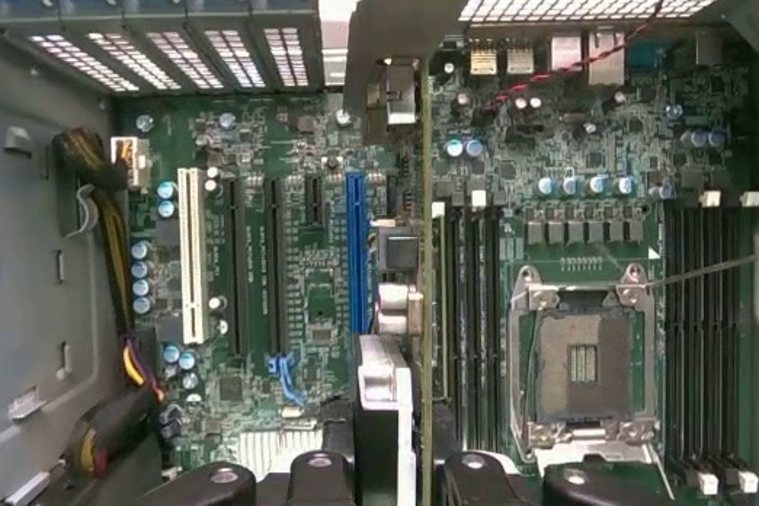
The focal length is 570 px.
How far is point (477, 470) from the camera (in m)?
0.107
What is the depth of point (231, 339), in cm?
28.8
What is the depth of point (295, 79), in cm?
26.7
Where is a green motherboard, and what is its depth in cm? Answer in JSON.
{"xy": [279, 297], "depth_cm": 28.6}
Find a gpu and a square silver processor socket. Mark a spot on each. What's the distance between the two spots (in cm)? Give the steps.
Gpu: at (381, 435), depth ≈ 12.2 cm
Square silver processor socket: at (583, 362), depth ≈ 29.5 cm
Gap in the image plane ≈ 11.6 cm
Depth gap = 29.5 - 12.2 = 17.3 cm
Total distance = sqrt(gap in the image plane^2 + depth gap^2) = sqrt(11.6^2 + 17.3^2) = 20.8 cm
